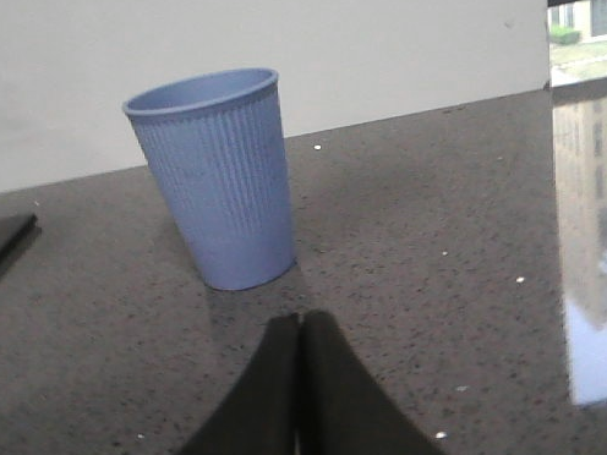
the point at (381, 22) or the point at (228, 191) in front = The point at (228, 191).
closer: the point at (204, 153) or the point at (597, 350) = The point at (597, 350).
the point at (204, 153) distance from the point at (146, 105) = 6.5 centimeters.
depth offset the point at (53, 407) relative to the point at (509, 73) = -28.4 centimeters.
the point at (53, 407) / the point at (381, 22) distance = 41.7 centimeters.
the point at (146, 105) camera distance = 32.9 centimeters.
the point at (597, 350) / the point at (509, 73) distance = 38.3 centimeters.
